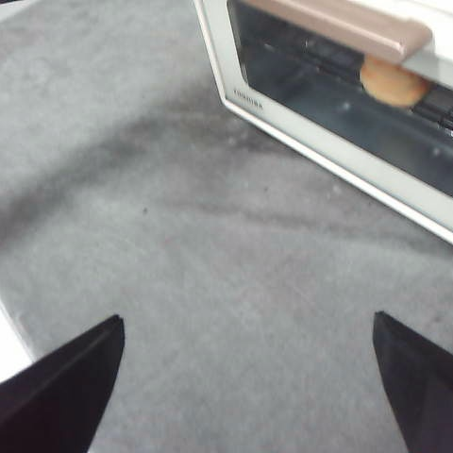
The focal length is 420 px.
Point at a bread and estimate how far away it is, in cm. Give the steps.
Position in the image: (394, 84)
Edges: (359, 71), (422, 97)
Size in pixels = sqrt((422 - 359)^2 + (97 - 71)^2) = 68 px
True size ≈ 4.9 cm
Distance = focal length * true size / size in pixels = 420 * 4.9 / 68 = 30.3 cm
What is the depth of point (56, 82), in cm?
56.0
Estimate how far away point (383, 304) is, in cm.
33.7
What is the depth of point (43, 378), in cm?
8.5
